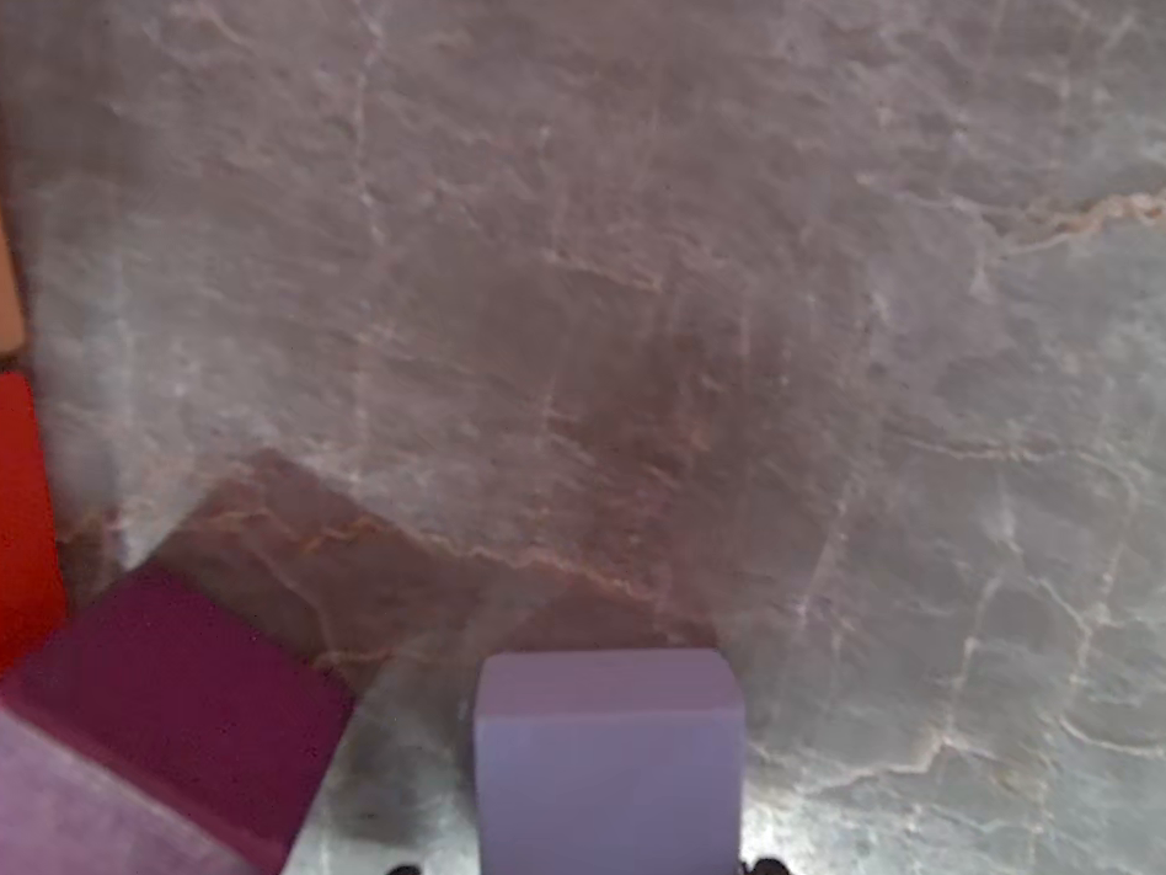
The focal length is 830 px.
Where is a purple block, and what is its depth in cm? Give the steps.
Pixel: (606, 735)
Endpoints: (477, 815), (739, 811)
Size in the image = √((739 - 477)² + (815 - 811)²) = 262 px
True size ≈ 2.8 cm
Depth = focal length × true size / size in the image = 830 × 2.8 / 262 = 8.9 cm
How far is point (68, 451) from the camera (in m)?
0.09
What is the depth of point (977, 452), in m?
0.10
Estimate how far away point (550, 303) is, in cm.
9.3
